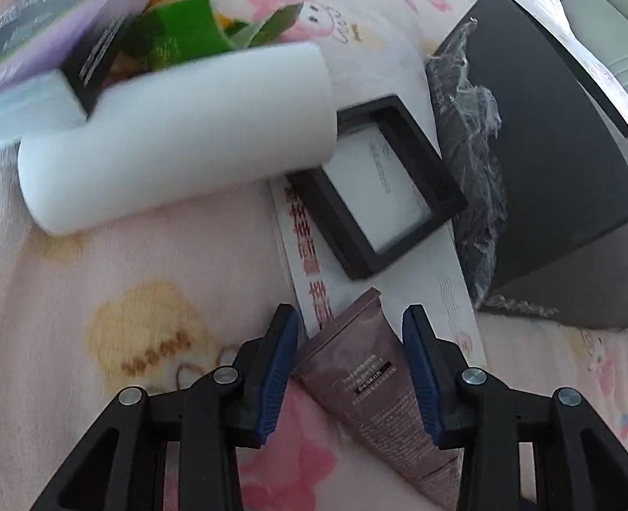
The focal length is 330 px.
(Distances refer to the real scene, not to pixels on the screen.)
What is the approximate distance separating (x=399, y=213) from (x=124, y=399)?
0.14 meters

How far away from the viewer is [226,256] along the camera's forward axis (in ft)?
0.36

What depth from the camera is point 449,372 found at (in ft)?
0.26

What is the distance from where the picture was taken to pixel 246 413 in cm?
7.2

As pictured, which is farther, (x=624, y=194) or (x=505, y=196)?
(x=505, y=196)

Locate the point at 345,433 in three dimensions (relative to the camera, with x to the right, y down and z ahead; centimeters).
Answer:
(1.0, 6.4, 10.5)

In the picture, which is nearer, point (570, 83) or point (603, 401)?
point (570, 83)

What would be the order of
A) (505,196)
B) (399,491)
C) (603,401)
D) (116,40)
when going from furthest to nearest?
(603,401)
(505,196)
(399,491)
(116,40)

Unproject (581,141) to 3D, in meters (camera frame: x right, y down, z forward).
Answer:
(0.116, -0.048, 0.102)

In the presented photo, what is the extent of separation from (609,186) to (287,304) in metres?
0.13

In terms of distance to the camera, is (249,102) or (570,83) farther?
(570,83)

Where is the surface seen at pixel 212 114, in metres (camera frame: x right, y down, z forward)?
(-0.028, -0.036, 0.078)

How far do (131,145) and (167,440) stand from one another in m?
0.08

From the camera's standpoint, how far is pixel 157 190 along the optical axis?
85mm

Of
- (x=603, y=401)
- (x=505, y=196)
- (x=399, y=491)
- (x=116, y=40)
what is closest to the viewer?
(x=116, y=40)

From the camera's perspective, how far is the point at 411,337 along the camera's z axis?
102mm

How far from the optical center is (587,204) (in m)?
0.10

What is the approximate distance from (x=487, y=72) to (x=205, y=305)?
211mm

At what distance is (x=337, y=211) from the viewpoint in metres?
0.12

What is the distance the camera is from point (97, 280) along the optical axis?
0.285 ft

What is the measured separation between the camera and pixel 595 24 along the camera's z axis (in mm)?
573

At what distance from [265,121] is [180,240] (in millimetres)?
49

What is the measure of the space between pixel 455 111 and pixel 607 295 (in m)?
0.16
